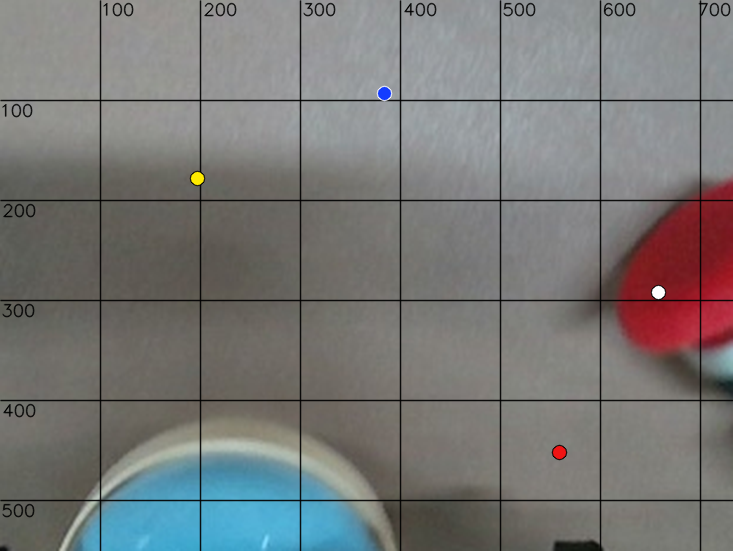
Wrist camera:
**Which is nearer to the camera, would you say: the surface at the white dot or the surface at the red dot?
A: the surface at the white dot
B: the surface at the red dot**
A

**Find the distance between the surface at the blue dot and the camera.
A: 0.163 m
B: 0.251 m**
A

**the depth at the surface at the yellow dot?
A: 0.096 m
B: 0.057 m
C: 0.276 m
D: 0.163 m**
D

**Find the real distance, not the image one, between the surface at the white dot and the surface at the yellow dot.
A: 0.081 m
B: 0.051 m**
A

